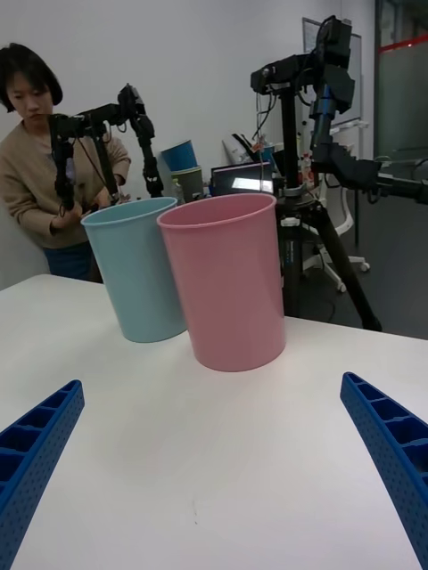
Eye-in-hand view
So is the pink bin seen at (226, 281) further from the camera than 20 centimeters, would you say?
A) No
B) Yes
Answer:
B
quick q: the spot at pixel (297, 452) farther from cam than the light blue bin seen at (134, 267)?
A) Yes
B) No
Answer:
B
